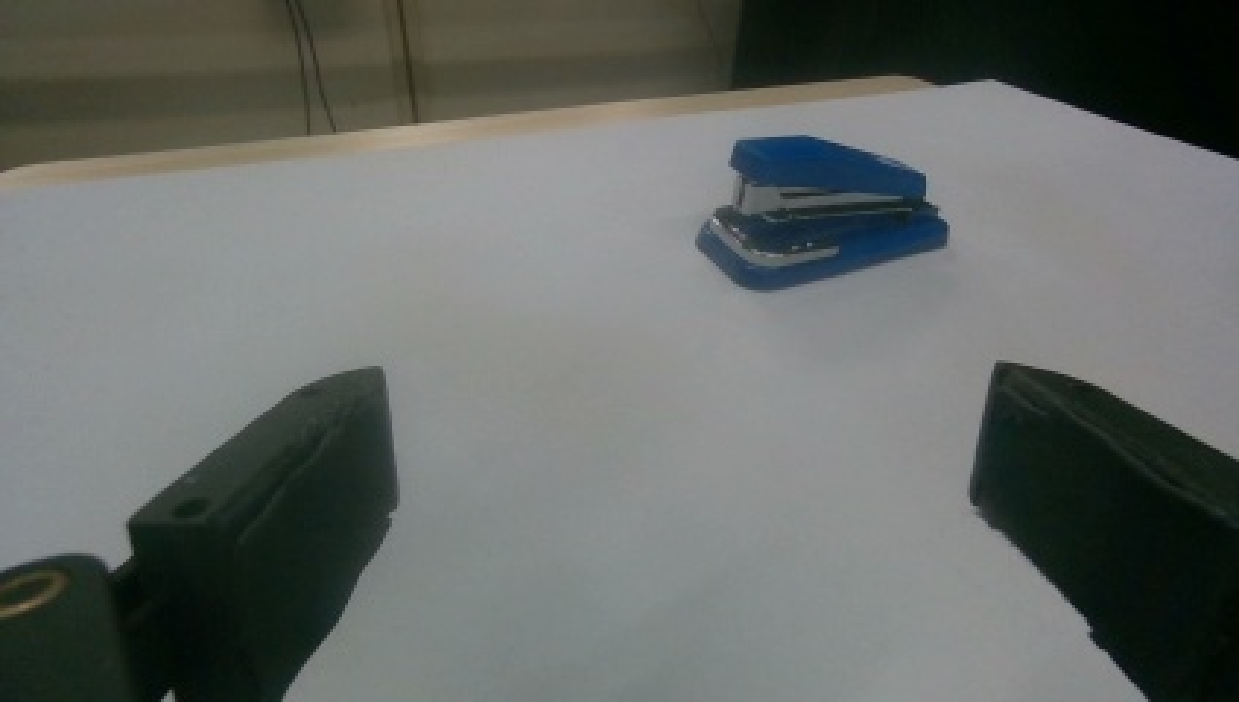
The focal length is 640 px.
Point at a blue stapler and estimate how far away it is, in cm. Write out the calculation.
Location: (828, 212)
Edge pixels: (704, 225), (925, 181)
Size in the image = √((925 − 704)² + (225 − 181)²) = 225 px
Real size ≈ 11.7 cm
Depth = focal length × real size ÷ size in the image = 640 × 11.7 ÷ 225 = 33.3 cm
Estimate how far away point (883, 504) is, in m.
0.202
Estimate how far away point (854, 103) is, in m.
0.518
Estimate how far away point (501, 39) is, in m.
1.456
